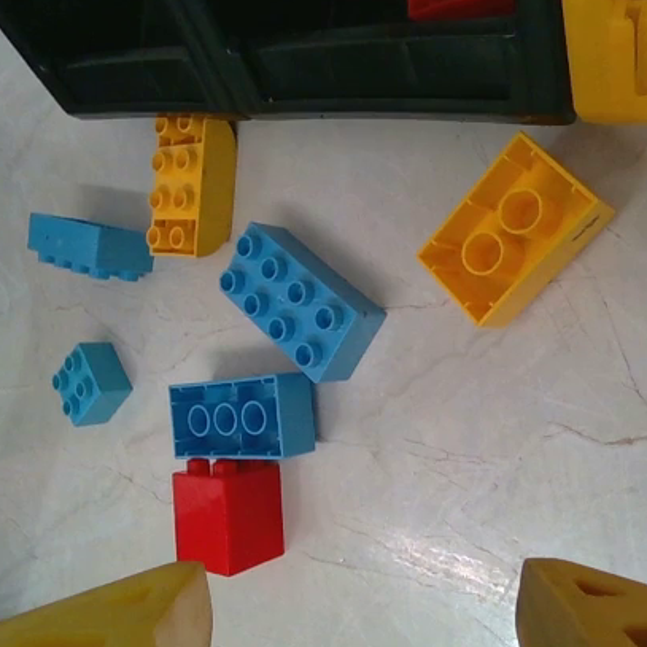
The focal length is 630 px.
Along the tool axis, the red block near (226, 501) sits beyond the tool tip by 12.3 cm.
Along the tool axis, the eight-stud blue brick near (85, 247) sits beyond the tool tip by 21.5 cm.
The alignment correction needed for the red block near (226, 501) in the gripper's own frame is 5.0 cm left and 8.2 cm down.
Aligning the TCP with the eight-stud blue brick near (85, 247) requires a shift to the left.
